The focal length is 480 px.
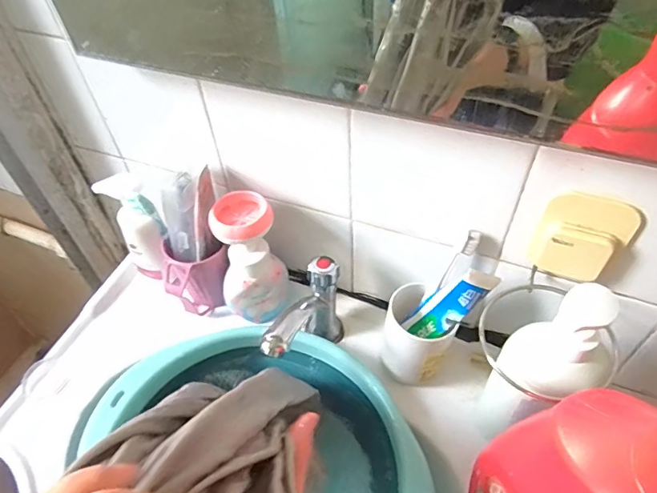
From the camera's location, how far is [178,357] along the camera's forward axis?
0.53m

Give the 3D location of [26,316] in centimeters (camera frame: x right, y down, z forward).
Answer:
(-86.8, 20.2, 138.8)

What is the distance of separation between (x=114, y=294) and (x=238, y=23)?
424 mm

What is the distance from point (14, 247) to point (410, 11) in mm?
1240

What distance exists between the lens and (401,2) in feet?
1.87

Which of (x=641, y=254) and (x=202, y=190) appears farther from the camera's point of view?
(x=202, y=190)

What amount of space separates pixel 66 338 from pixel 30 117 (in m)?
0.27

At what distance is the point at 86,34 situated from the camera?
16.84 inches

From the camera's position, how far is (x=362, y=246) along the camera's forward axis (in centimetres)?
54.9

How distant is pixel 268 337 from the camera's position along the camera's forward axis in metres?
0.46

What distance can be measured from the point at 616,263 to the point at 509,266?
0.302ft

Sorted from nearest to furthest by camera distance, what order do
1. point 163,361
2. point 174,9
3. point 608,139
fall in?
point 174,9
point 608,139
point 163,361

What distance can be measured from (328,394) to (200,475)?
0.34 metres

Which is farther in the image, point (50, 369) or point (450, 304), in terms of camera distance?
point (50, 369)

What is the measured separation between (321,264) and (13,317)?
1248 mm

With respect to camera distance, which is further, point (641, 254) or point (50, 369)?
point (50, 369)

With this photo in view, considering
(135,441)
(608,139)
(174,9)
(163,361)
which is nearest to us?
(135,441)

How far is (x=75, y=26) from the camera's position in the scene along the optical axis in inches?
16.77

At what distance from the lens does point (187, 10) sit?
0.37 metres

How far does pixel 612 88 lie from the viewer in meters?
0.46

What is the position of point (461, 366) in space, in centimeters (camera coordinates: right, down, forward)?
(15.3, 13.8, 55.5)

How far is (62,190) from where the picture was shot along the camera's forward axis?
2.158 feet

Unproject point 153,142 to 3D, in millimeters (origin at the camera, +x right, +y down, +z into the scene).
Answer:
(-230, -136, 633)
